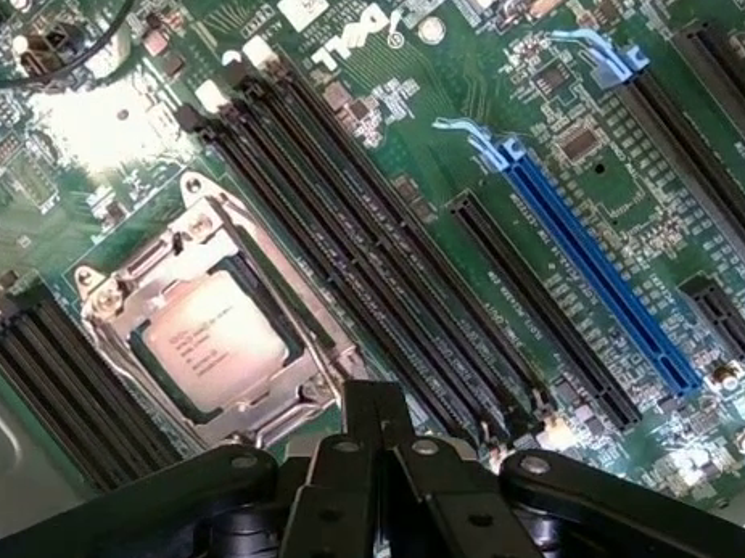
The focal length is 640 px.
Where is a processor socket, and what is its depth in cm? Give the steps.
Position in the image: (209, 322)
Edge pixels: (144, 246), (299, 425)
Size in pixels = √((299 - 144)² + (425 - 246)²) = 237 px
Real size ≈ 8.3 cm
Distance = focal length × real size / size in pixels = 640 × 8.3 / 237 = 22.4 cm
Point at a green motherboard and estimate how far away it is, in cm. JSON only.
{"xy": [76, 163], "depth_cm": 22.6}
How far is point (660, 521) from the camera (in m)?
0.08
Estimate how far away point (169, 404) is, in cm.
23.1
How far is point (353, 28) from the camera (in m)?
0.20
